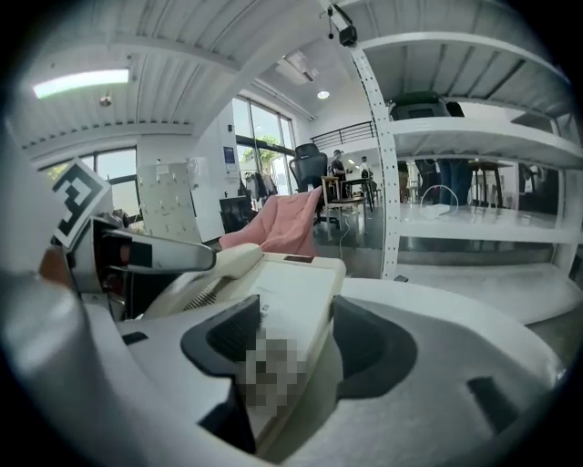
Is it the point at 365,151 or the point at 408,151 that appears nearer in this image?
the point at 408,151

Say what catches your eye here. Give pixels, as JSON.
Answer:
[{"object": "handset", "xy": [215, 269]}]

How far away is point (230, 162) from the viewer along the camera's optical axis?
3.28 metres

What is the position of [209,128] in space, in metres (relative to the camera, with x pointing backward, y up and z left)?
(-2.676, 2.551, 2.113)

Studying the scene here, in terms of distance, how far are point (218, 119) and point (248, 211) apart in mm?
2676

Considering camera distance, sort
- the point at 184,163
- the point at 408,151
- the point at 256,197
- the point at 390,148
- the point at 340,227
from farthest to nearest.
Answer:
the point at 256,197 > the point at 184,163 > the point at 340,227 > the point at 408,151 > the point at 390,148

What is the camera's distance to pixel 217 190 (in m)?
2.91

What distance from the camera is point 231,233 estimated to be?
1111mm

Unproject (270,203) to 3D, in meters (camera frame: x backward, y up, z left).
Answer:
(-1.351, 0.254, 0.228)

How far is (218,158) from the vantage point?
2982 millimetres

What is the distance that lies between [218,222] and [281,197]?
6.966 feet

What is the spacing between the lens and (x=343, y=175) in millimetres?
3394

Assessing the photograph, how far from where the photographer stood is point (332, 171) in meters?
3.48

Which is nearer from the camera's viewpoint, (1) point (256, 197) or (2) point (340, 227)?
(2) point (340, 227)

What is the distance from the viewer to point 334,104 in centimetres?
505.4

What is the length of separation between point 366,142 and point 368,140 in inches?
4.65

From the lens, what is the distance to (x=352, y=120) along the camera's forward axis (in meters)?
5.03

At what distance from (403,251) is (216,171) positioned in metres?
3.79
